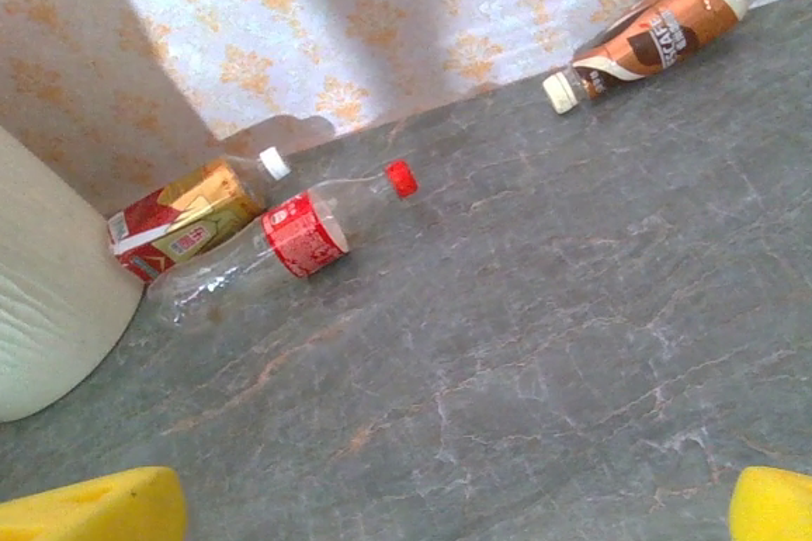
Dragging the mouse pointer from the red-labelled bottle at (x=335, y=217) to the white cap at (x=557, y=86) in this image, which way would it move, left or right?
right

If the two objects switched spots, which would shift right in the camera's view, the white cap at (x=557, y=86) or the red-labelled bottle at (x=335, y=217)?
the red-labelled bottle

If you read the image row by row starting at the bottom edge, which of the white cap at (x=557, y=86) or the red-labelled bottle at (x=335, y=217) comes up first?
the red-labelled bottle

